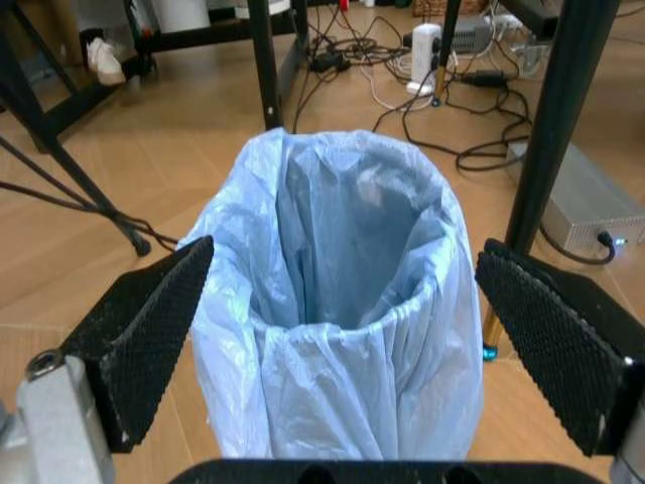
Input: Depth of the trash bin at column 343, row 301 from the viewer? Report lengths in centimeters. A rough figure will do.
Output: 42 cm.
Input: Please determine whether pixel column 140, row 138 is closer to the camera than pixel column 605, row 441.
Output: No.
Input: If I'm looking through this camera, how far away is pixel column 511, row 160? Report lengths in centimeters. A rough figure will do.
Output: 73 cm.
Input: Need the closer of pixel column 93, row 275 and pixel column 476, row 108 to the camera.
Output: Pixel column 93, row 275.
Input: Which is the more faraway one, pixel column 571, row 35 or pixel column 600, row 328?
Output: Pixel column 571, row 35.
